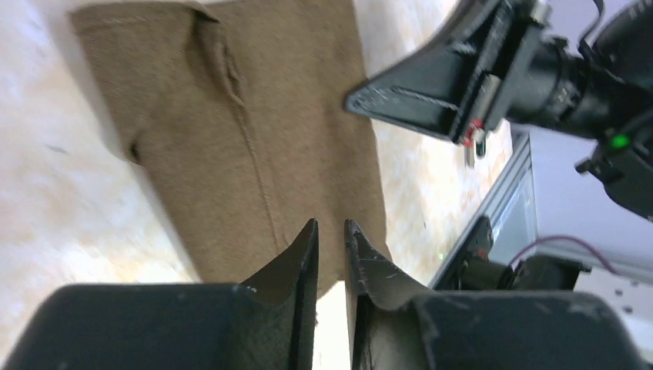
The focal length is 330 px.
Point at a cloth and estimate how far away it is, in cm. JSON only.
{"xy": [225, 76], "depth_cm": 19.7}
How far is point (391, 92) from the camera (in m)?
0.239
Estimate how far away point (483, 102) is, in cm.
22.5
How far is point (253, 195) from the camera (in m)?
0.227
